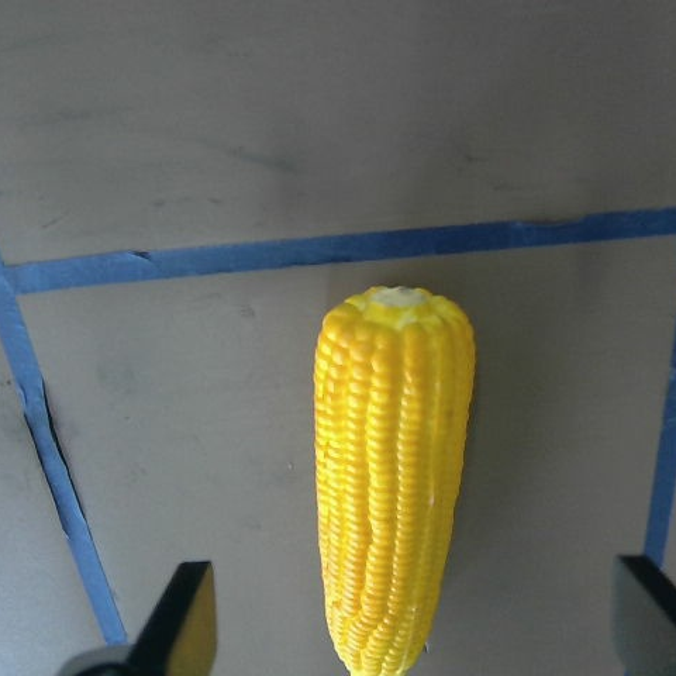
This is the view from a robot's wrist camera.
Operator: Required end-effector translation to the corn @ x=396, y=351?
Robot: 0.001m left, 0.050m up and 0.041m forward to get there.
